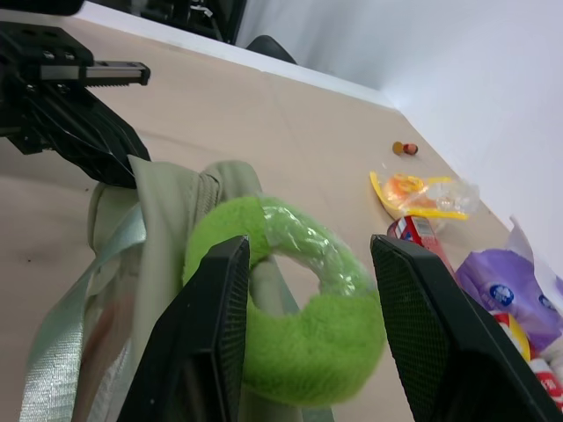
> Between the point at column 505, row 145 and the point at column 174, row 243, how far is it?
A: 70.0cm B: 293.6cm C: 112.9cm D: 182.1cm
A
> How far back from the lens is the point at column 400, row 346?
A: 18.1cm B: 39.1cm C: 8.3cm D: 3.9cm
C
> the point at column 228, row 217 or the point at column 18, row 258 nearer to camera
A: the point at column 18, row 258 B: the point at column 228, row 217
B
> The point at column 174, row 243 and the point at column 312, row 177: which one is nearer to the camera?
A: the point at column 174, row 243 B: the point at column 312, row 177
A
> Find the real distance, not the image one, between the point at column 447, row 173 and the point at column 312, row 177.
A: 37.0cm B: 24.5cm
A
> Find out if the point at column 447, row 173 is farther than 100cm from the camera
A: No B: Yes
A
